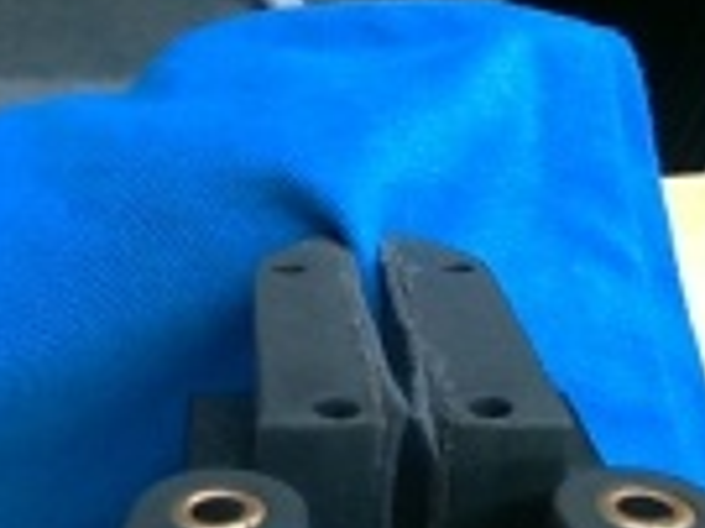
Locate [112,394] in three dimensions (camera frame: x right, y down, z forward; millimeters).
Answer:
(-25, 13, 115)

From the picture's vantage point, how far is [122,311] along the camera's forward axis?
11.8 cm

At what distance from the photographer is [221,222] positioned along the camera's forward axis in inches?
4.88

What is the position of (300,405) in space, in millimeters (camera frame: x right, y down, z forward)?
(-4, 10, 81)

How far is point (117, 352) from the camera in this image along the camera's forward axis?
0.12m

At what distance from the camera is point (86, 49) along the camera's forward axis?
67.89 inches

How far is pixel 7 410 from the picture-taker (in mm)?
114

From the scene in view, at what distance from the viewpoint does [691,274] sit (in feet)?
1.86

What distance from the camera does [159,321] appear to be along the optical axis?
11.7 centimetres

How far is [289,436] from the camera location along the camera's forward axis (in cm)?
7.8

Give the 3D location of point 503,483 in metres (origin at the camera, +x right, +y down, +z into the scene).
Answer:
(0.010, 0.015, 0.080)

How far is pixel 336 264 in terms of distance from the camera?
107 millimetres
